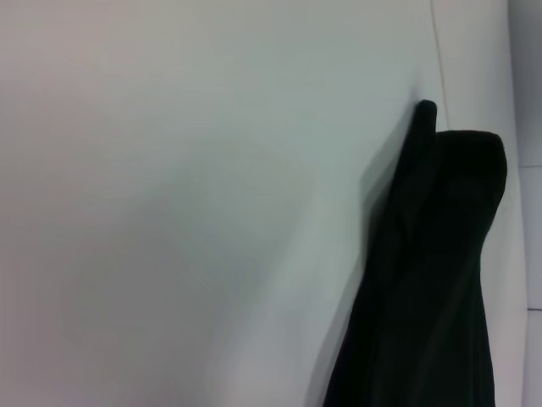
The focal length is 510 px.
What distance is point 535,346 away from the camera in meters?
1.100

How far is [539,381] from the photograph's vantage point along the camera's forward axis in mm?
1041

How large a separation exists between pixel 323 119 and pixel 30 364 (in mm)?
146

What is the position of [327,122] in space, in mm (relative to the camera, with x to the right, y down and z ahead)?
(25, -34, 211)

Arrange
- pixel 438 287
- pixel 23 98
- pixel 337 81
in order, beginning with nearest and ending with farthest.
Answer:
pixel 23 98, pixel 337 81, pixel 438 287

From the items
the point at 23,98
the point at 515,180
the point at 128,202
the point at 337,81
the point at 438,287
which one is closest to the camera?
the point at 23,98

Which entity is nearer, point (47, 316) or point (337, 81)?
point (47, 316)

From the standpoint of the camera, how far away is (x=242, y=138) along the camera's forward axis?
0.508ft

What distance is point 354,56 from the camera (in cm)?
24.0

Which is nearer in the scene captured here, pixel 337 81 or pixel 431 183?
pixel 337 81

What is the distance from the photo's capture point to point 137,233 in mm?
117

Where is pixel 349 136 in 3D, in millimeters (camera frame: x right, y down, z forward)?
(38, -32, 233)

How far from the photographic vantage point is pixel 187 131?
5.24 inches

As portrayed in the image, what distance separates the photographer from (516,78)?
0.954m

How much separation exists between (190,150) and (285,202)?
2.09 inches

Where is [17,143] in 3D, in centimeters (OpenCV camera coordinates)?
(-4.4, -1.1, 9.2)

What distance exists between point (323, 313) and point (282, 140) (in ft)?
0.238

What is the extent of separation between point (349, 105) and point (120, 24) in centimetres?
13.9

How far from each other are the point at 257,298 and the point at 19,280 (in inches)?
3.20

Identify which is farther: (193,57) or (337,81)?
(337,81)

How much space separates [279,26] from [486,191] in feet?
0.566

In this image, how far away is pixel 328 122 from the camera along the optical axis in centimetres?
21.2

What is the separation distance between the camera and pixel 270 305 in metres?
0.167
